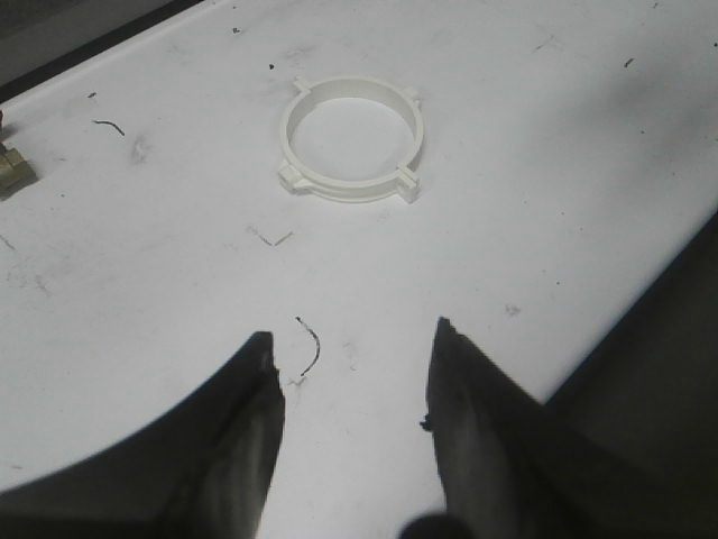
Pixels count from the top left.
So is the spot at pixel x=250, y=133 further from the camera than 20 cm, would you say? yep
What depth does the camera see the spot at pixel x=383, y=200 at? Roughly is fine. approximately 43 cm
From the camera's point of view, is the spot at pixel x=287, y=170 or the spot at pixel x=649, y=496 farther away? the spot at pixel x=287, y=170
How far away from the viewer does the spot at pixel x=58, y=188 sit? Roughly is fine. approximately 44 cm
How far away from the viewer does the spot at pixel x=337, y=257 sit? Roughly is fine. approximately 40 cm
